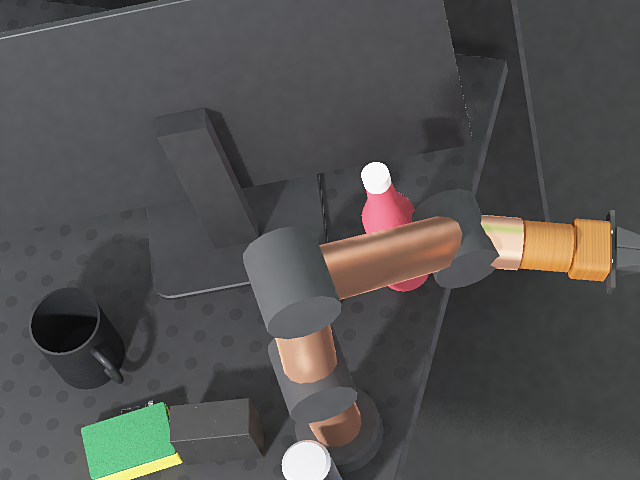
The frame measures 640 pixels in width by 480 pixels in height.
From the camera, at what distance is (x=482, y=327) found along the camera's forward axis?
2717mm

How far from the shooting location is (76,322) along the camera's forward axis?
2.13 metres

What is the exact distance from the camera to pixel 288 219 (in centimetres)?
215.7

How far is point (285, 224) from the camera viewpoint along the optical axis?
7.068 ft

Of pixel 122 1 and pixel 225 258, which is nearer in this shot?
pixel 225 258

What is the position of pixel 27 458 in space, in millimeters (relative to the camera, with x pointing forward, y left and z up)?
(2085, 345, -258)

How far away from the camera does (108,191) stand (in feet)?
6.76

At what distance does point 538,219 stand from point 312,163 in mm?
677

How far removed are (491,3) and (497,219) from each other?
0.36 m

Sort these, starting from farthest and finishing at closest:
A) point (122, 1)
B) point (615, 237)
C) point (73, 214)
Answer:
point (122, 1) → point (73, 214) → point (615, 237)

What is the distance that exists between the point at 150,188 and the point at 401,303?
32.5cm

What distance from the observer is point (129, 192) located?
6.786 ft

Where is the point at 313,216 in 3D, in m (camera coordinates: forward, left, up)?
(2.152, 0.008, 0.029)

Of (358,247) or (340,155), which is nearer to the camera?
(358,247)

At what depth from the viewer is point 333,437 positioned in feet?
6.42

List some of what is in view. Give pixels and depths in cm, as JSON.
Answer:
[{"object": "mug", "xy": [69, 331], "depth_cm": 214.2}, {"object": "monitor", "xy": [217, 118], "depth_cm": 195.0}]

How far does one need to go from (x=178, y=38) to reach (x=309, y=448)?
0.45m

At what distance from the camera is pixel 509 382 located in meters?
2.67
